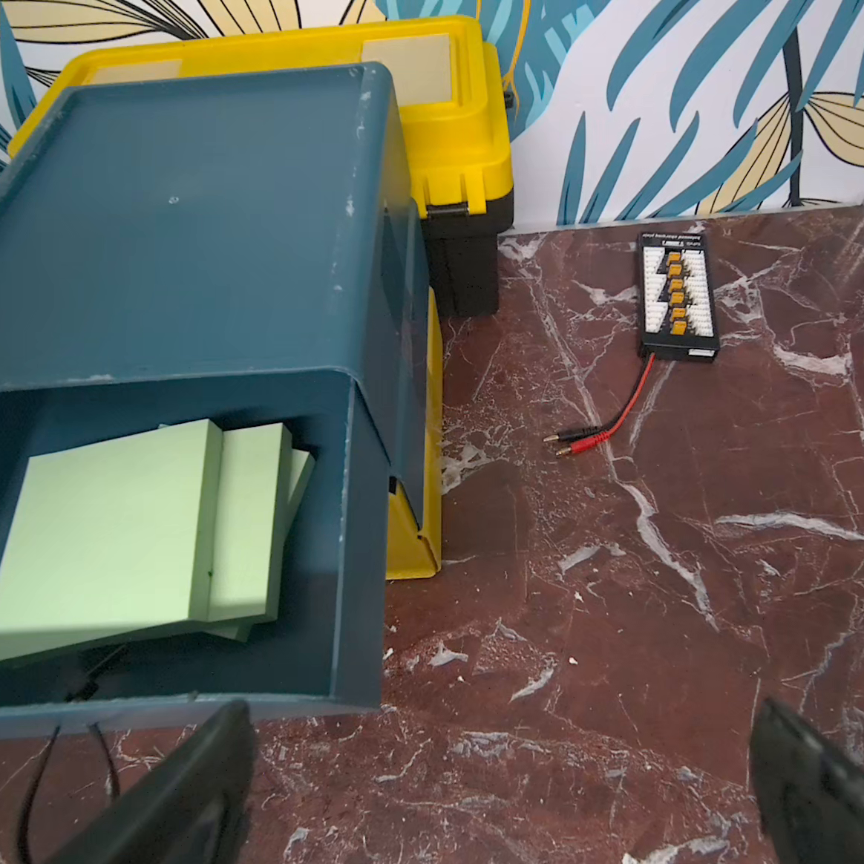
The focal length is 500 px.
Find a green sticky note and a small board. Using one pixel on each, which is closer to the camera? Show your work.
Green sticky note: at (108, 558), depth ~ 18.8 cm
Small board: at (677, 320), depth ~ 45.1 cm
Comparison: 18.8 < 45.1
Closer: green sticky note
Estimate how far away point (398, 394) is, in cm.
24.3
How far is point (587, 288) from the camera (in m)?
0.50
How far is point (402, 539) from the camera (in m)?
0.29
